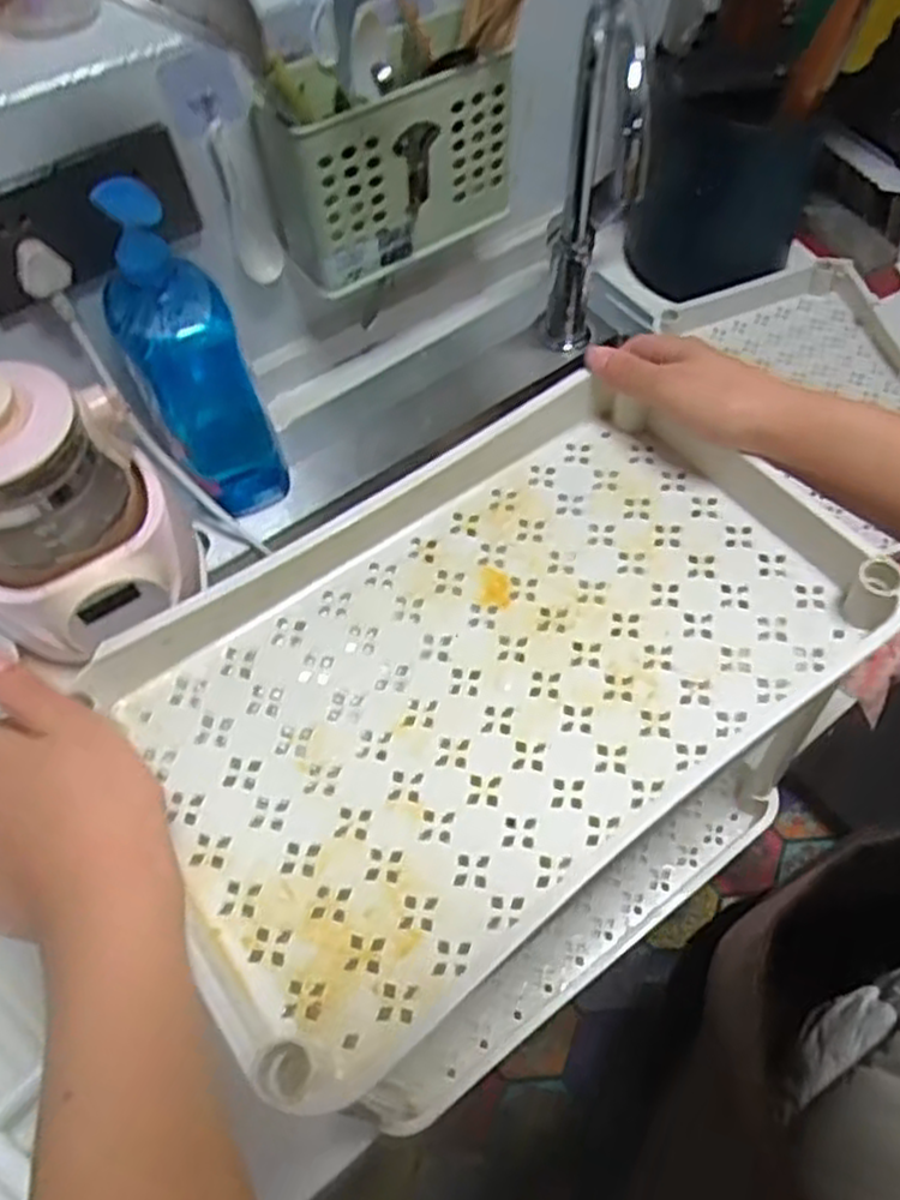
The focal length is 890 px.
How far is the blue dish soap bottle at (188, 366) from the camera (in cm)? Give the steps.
Edges: (104, 181), (258, 511)
Actual span ≈ 28.9 cm
Span in the image = sqrt((258 - 104)^2 + (511 - 181)^2) = 364 px
Depth = focal length * actual span / span in the image = 890 * 28.9 / 364 = 70.7 cm
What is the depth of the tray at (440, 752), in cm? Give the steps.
Edges: (191, 963), (894, 561)
Actual span ≈ 39.2 cm
Span in the image = sqrt((894 - 191)^2 + (963 - 561)^2) = 810 px
Depth = focal length * actual span / span in the image = 890 * 39.2 / 810 = 43.1 cm
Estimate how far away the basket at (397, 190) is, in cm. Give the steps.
Edges: (252, 133), (511, 133)
Actual span ≈ 22.1 cm
Span in the image = 511 - 252 = 259 px
Depth = focal length * actual span / span in the image = 890 * 22.1 / 259 = 75.9 cm
